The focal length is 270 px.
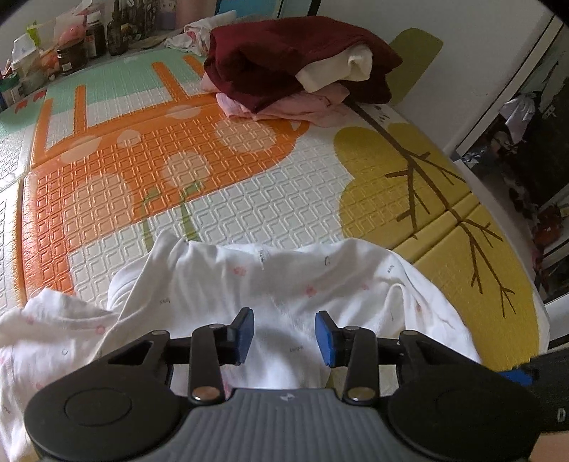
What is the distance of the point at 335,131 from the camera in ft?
1.030

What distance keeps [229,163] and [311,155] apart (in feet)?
0.302

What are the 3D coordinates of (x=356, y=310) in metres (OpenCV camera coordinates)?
(0.055, 0.046, 0.197)

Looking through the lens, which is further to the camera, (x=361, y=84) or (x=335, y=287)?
(x=361, y=84)

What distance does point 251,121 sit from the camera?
11.39 inches

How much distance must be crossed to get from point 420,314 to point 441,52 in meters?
1.468

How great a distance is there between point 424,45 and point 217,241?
1.267 metres

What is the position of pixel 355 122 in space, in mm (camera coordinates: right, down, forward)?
(99, -183, 338)

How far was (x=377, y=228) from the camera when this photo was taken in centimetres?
25.3

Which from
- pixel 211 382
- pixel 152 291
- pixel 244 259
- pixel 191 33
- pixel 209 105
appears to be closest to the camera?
pixel 211 382

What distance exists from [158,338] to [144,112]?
314 mm

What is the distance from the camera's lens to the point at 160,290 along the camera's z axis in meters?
0.160

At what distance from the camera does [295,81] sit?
268mm

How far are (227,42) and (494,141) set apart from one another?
240.6cm

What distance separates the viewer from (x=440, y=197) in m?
0.310

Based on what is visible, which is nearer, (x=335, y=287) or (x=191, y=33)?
(x=335, y=287)

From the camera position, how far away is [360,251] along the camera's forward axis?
0.218 meters

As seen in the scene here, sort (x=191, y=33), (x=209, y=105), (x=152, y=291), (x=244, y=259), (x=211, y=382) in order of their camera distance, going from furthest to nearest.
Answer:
(x=191, y=33) > (x=209, y=105) > (x=244, y=259) > (x=152, y=291) > (x=211, y=382)

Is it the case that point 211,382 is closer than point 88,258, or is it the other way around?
point 211,382

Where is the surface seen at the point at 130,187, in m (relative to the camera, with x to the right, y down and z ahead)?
(-0.144, -0.060, 0.213)

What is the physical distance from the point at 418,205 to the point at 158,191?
282mm

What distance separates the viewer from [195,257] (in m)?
0.171

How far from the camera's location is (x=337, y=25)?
0.267 m
